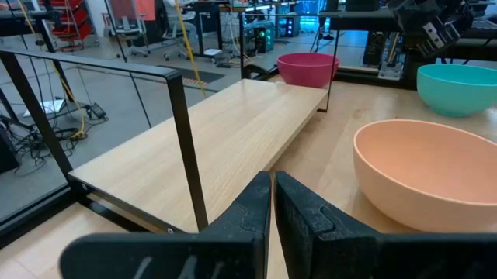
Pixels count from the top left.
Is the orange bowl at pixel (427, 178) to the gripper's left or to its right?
Right
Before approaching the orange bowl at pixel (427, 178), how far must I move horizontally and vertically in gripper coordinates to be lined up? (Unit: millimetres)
Right: 206 millimetres, down: 91 millimetres
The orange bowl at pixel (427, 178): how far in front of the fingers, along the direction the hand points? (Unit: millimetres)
175 millimetres
